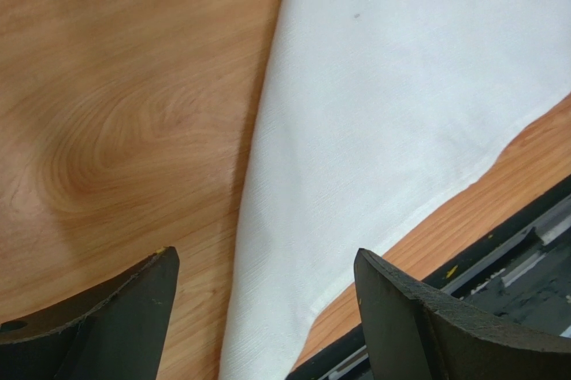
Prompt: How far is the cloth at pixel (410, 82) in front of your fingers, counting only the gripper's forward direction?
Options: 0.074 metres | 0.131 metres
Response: 0.131 metres

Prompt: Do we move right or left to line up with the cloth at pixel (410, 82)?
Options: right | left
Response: right

